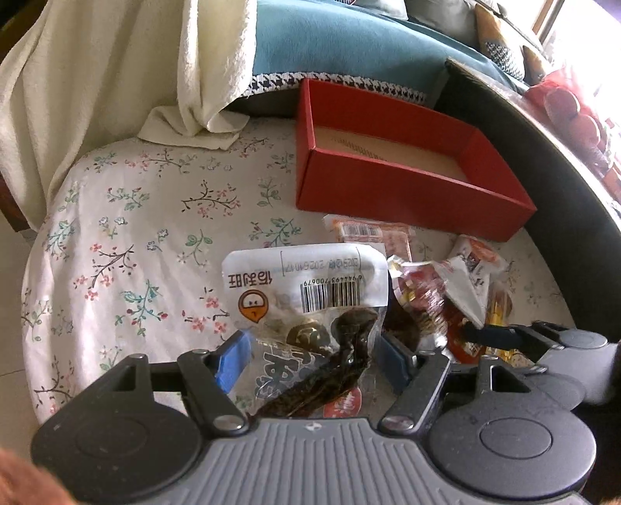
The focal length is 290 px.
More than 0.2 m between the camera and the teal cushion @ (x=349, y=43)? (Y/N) Y
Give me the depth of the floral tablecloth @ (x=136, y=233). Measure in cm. 21.5
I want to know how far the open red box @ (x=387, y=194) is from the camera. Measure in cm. 25.6
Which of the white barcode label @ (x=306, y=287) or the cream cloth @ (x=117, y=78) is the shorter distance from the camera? white barcode label
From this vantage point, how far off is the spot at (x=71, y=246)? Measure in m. 0.190
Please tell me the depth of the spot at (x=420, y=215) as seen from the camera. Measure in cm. 28.1
